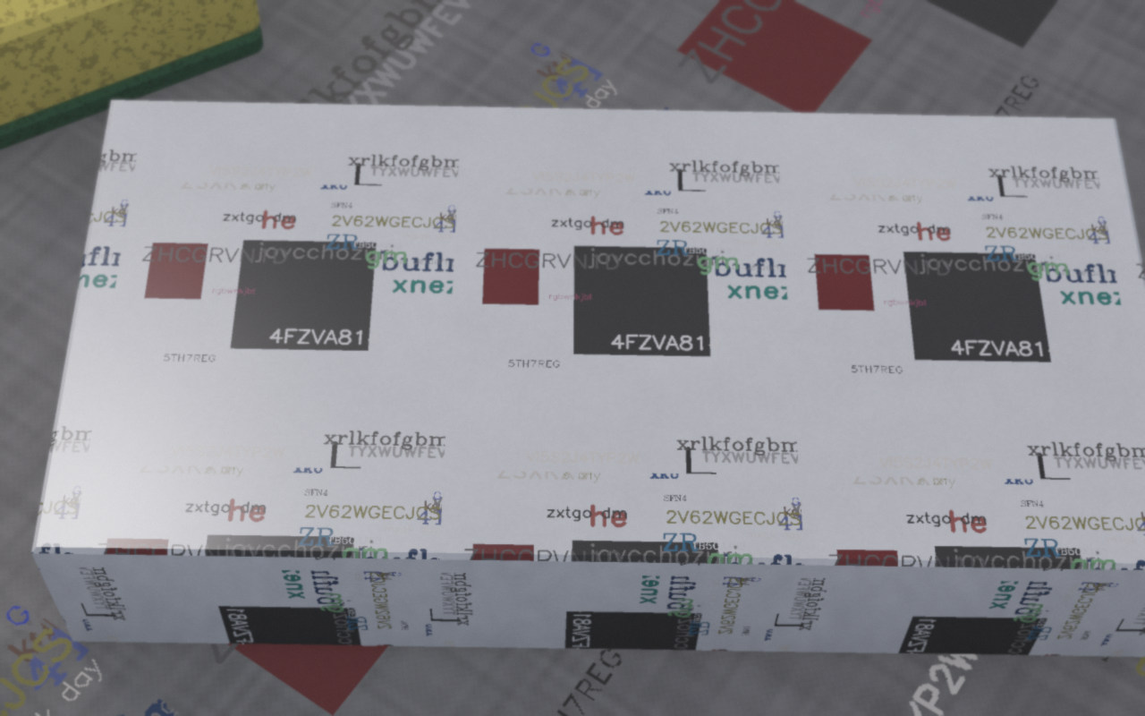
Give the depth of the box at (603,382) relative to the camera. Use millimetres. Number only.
325
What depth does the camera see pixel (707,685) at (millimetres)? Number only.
333
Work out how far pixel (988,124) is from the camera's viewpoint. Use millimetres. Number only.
357
